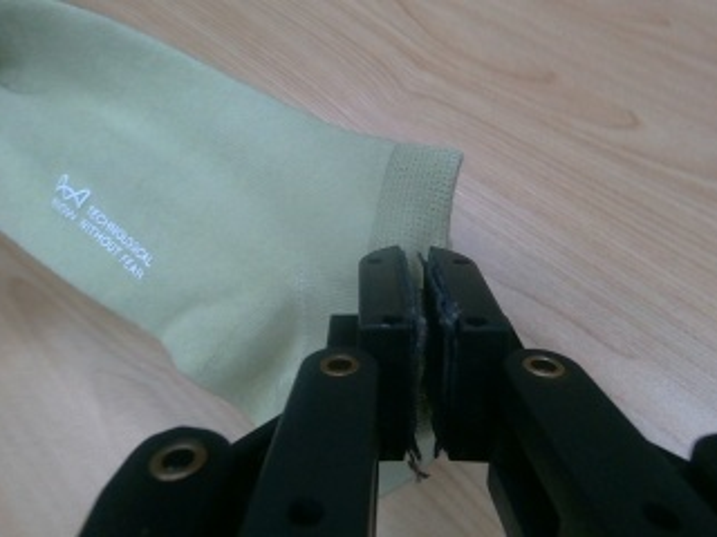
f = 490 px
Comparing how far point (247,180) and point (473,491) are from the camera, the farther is point (473,491).
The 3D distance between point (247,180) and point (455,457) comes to 7.7 cm.
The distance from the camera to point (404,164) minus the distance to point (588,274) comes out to -7.5 cm.
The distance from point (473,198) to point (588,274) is 5.3 cm.
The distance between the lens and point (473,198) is 19.9 cm.
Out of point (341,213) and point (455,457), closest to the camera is point (455,457).
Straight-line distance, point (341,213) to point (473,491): 10.4 cm.
